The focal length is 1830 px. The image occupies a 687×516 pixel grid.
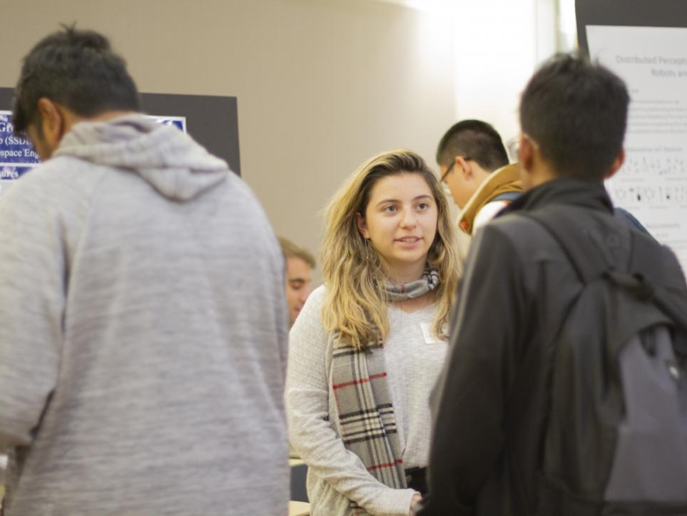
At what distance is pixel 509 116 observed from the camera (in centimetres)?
1053

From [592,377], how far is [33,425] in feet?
2.85

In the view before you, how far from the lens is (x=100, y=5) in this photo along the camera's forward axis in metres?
8.82

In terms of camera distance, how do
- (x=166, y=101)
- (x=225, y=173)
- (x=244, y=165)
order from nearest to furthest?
(x=225, y=173), (x=166, y=101), (x=244, y=165)

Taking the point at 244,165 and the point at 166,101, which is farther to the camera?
the point at 244,165

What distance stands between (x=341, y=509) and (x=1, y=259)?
74.5 inches

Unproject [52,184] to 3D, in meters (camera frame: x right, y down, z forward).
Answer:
(-0.46, -0.12, 2.93)

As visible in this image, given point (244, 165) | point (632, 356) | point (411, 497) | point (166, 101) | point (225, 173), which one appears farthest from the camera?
point (244, 165)

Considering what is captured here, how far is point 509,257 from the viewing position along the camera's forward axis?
2.70 m

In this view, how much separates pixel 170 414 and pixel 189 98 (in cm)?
456

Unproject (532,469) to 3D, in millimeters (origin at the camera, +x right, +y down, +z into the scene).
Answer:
(282, 316, 2742)

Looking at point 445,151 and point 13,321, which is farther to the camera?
point 445,151

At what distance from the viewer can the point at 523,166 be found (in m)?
3.04

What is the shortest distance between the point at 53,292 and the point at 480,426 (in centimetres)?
68

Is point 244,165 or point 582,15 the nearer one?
point 582,15

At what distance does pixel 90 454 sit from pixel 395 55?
8.28 metres

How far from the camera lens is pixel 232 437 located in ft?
9.94

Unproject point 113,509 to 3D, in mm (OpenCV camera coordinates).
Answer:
(-356, 388, 2843)

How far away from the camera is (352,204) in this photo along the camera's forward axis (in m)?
5.08

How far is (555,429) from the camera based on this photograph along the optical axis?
2.68m

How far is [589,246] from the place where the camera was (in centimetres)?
276

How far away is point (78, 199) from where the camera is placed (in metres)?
2.92

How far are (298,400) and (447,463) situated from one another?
73.7 inches
